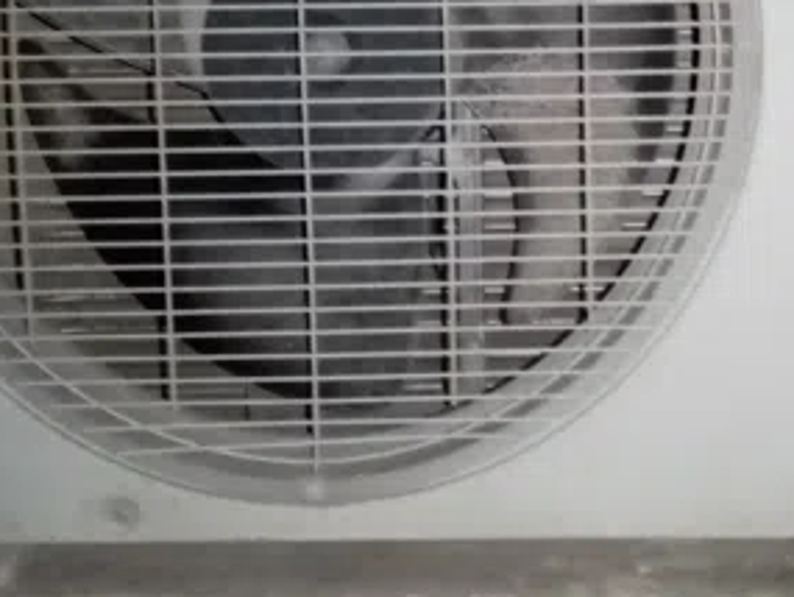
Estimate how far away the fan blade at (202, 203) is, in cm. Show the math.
Opposite edges: (34, 138), (434, 273)
Physical size ≈ 22.0 cm
Size in pixels = √((434 - 34)² + (273 - 138)²) = 422 px
Focal length ≈ 1340 px
Depth = focal length × physical size / size in pixels = 1340 × 22.0 / 422 = 69.9 cm
